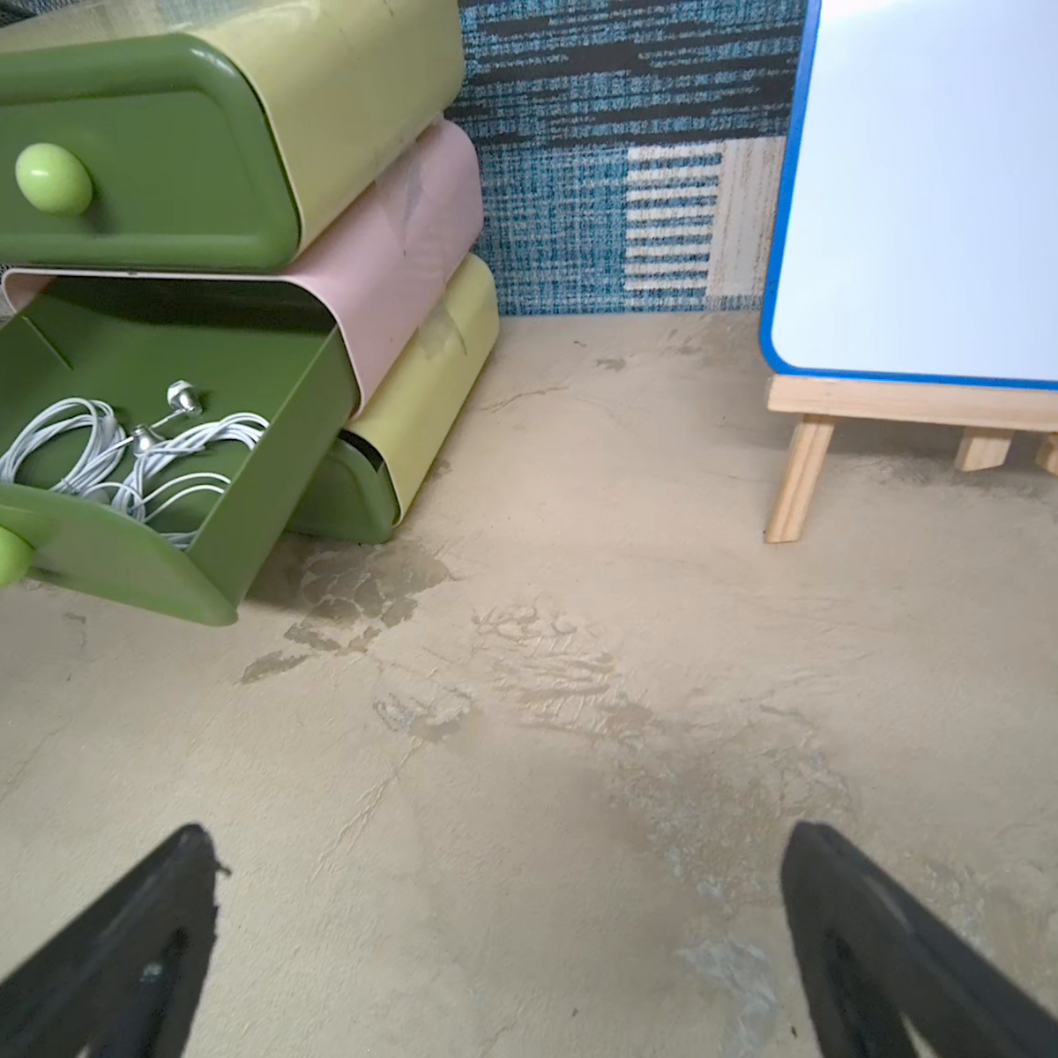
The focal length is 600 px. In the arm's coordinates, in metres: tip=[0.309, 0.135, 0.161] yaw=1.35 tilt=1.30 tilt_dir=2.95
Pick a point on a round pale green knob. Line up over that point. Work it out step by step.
Round pale green knob: pixel (56, 185)
Spot straight below the gripper: (558, 1049)
Offset right in the image ≈ -0.172 m
Offset up in the image ≈ 0.220 m
Image right, in the arm's axes = (cos(yaw), sin(yaw)) = (cos(1.35), sin(1.35)) = (0.219, 0.976)
Image up, in the arm's axes = (-sin(yaw), cos(yaw)) = (-0.976, 0.219)
Move = offset right × image right + offset up × image up = -0.172 × (0.219, 0.976) + 0.220 × (-0.976, 0.219) = (-0.252, -0.120) m
Target = tip + move = (0.309, 0.135) + (-0.252, -0.120) = (0.057, 0.015) m
Length of the move = √((-0.252)² + (-0.120)²) = 0.279 m
Already lined up (within 0.02 m)? 0.279 ≥ 0.02, so no
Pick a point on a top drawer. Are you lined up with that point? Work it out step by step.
Top drawer: pixel (127, 134)
Spot straight below the gripper: (558, 1049)
Offset right in the image ≈ -0.138 m
Offset up in the image ≈ 0.223 m
Image right, in the arm's axes = (cos(yaw), sin(yaw)) = (cos(1.35), sin(1.35)) = (0.219, 0.976)
Image up, in the arm's axes = (-sin(yaw), cos(yaw)) = (-0.976, 0.219)
Move = offset right × image right + offset up × image up = -0.138 × (0.219, 0.976) + 0.223 × (-0.976, 0.219) = (-0.248, -0.086) m
Target = tip + move = (0.309, 0.135) + (-0.248, -0.086) = (0.061, 0.049) m
Length of the move = √((-0.248)² + (-0.086)²) = 0.262 m
Lined up (within 0.02 m)? 0.262 ≥ 0.02, so no
